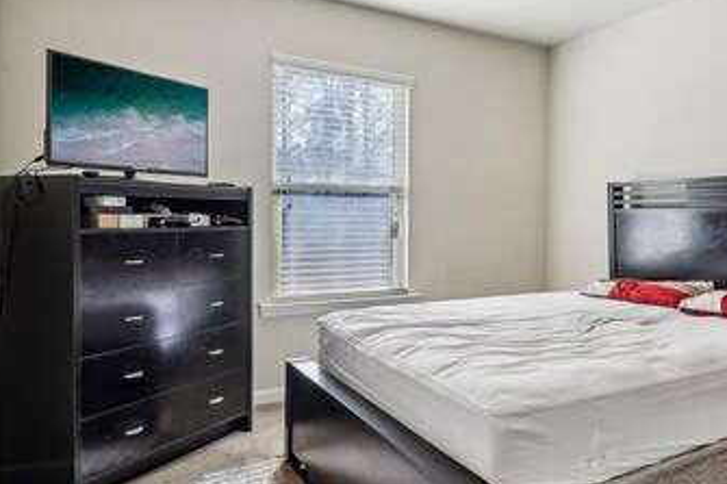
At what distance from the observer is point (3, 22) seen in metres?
3.23

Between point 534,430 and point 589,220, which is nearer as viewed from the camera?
point 534,430

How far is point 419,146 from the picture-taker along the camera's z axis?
412 centimetres

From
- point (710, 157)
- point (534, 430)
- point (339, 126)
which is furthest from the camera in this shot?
point (339, 126)

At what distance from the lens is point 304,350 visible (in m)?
3.83

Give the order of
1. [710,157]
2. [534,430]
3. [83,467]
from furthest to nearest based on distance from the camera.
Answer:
[710,157], [83,467], [534,430]

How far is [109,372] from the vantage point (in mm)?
2621

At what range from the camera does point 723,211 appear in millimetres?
2926

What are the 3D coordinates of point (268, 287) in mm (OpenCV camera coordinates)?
(-535, 282, 3785)

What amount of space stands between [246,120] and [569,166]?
2399 mm

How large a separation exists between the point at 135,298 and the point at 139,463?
0.72m

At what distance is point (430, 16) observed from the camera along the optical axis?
13.1ft

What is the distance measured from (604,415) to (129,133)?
236 cm

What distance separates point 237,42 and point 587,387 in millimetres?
2968

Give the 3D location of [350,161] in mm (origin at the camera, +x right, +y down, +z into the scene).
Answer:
(-42, -534, 3970)

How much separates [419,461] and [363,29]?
122 inches

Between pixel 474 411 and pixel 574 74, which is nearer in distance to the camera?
pixel 474 411

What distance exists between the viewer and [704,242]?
3.04 m

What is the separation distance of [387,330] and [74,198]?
50.2 inches

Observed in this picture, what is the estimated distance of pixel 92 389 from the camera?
8.39ft

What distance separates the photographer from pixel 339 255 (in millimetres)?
3986

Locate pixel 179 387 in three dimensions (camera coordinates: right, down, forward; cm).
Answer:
(-80, 67, 291)
